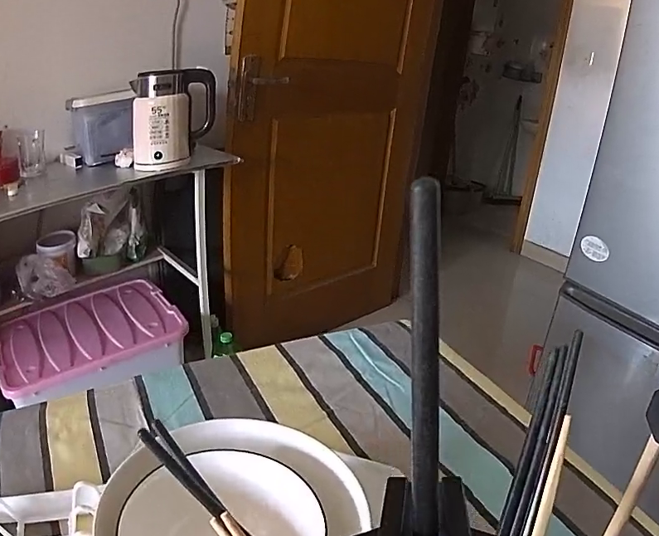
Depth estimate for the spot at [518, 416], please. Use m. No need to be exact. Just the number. 0.5
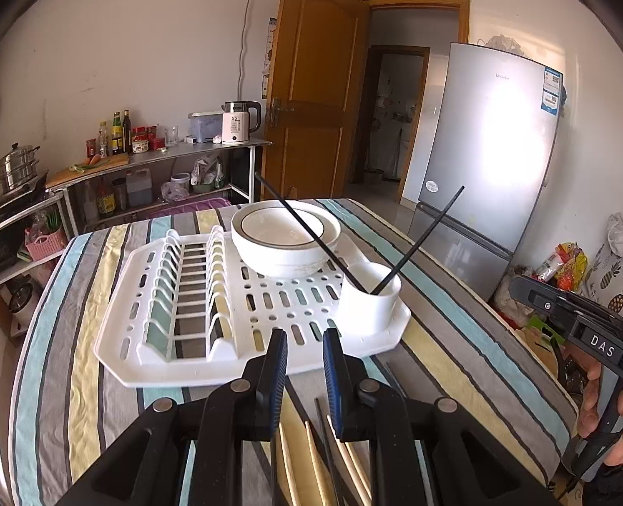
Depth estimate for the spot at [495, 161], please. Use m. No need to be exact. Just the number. 0.7
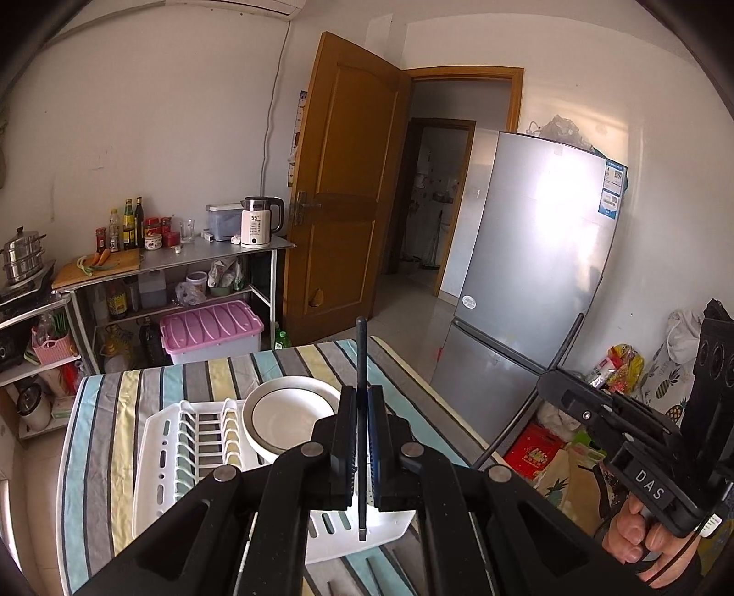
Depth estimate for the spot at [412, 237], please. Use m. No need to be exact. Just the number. 3.7
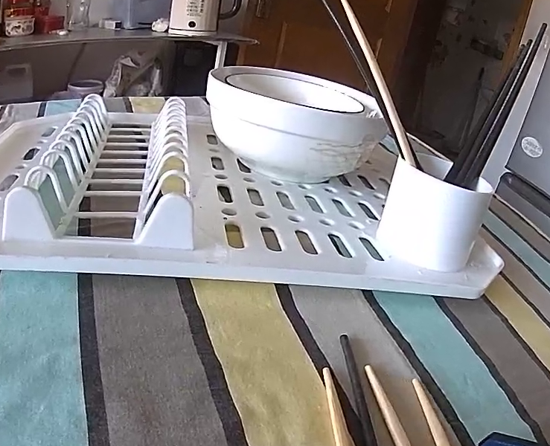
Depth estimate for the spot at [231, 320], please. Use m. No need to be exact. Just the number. 0.2
